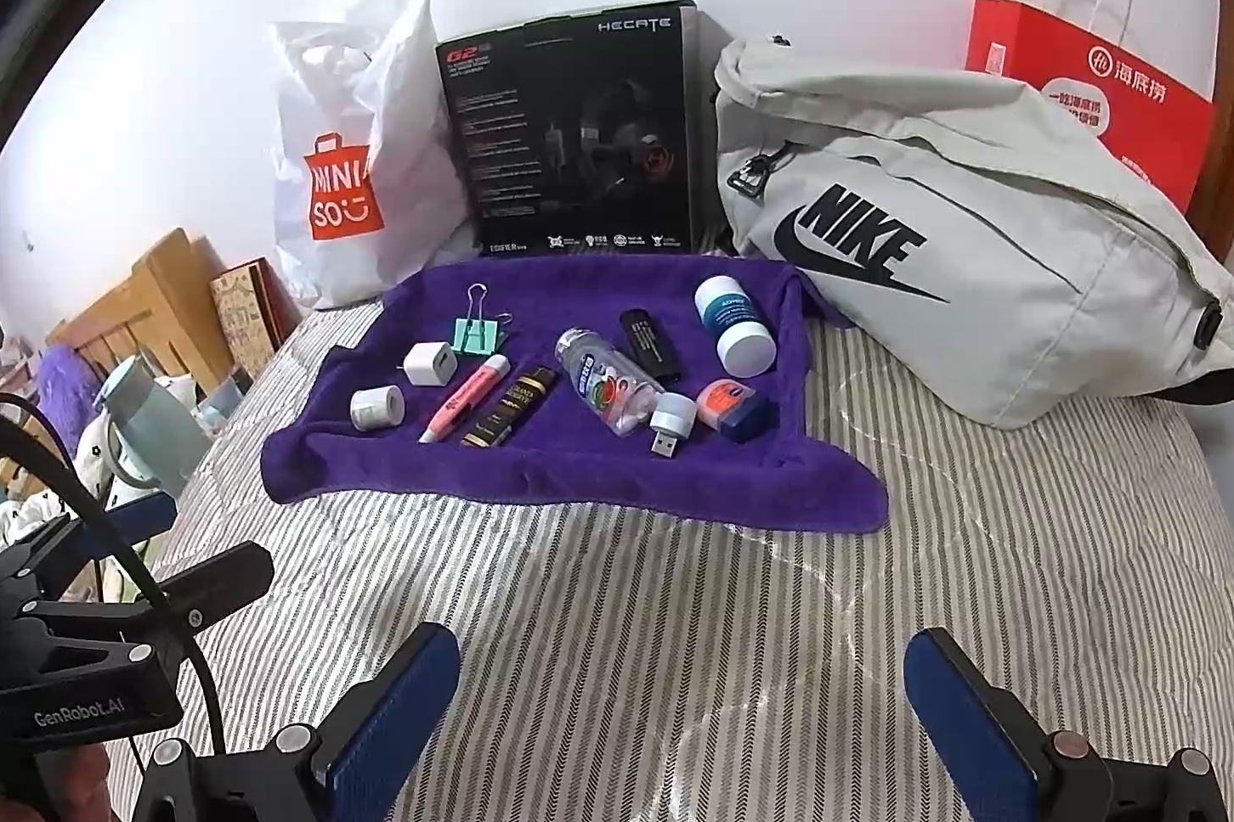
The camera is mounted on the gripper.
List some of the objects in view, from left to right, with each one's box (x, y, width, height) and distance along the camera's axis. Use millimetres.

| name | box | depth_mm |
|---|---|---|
| purple towel | [262, 255, 625, 277] | 308 |
| white tape roll | [350, 386, 55, 45] | 305 |
| white power adapter | [402, 342, 56, 44] | 326 |
| black headset box | [438, 0, 262, 256] | 351 |
| teal binder clip | [451, 282, 60, 75] | 358 |
| clear plastic bottle | [555, 328, 108, 108] | 285 |
| white pill bottle | [694, 275, 83, 104] | 311 |

